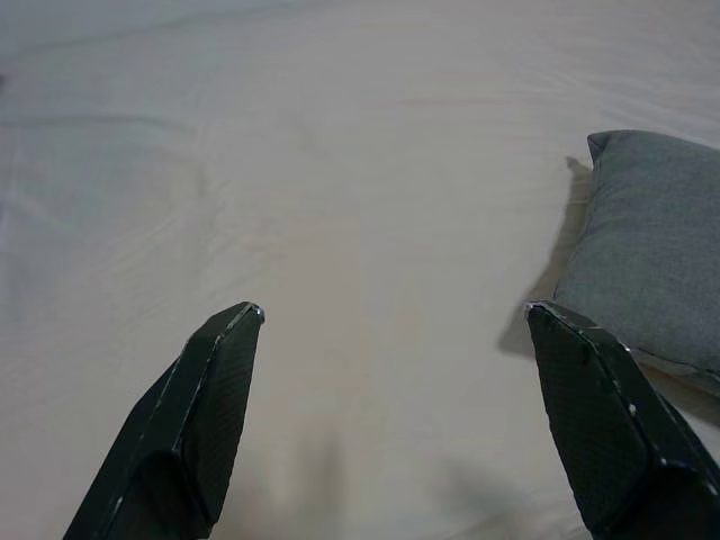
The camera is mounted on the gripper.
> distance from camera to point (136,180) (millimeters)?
522
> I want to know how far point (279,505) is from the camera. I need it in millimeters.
313
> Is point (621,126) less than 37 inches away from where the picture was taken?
Yes.
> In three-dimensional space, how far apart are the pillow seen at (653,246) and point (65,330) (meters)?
0.499
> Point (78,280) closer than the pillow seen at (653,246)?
No.
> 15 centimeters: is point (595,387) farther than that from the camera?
No.
